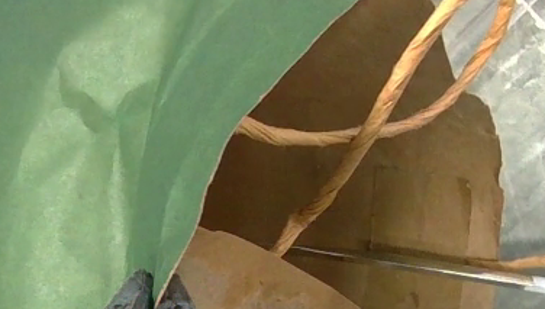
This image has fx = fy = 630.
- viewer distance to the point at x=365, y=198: 29 cm
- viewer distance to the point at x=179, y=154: 14 cm
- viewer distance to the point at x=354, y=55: 19 cm
